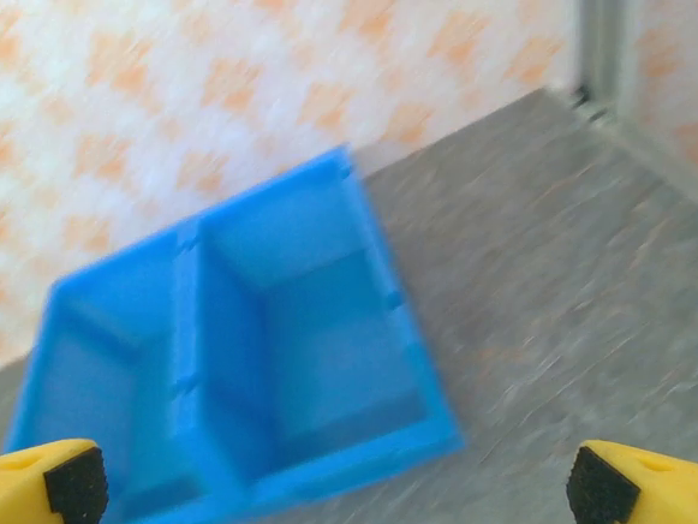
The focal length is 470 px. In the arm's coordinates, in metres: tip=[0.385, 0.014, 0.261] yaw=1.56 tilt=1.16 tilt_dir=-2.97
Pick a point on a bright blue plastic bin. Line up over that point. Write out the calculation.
Bright blue plastic bin: pixel (330, 462)
Where the gripper would land: below the picture
Gap right in the picture: about -0.084 m
Gap up in the picture: about 0.066 m
Picture right, in the arm's axes = (cos(yaw), sin(yaw)) = (cos(1.56), sin(1.56)) = (0.011, 1.000)
Picture up, in the arm's axes = (-sin(yaw), cos(yaw)) = (-1.000, 0.011)
Move = gap right * picture right + gap up * picture up = -0.084 * (0.011, 1.000) + 0.066 * (-1.000, 0.011) = (-0.067, -0.083) m
Target = tip + move = (0.385, 0.014) + (-0.067, -0.083) = (0.318, -0.069) m
Distance to move = sqrt((-0.067)^2 + (-0.083)^2) = 0.107 m
Already lined up (within 0.02 m)? 0.107 >= 0.02, so no
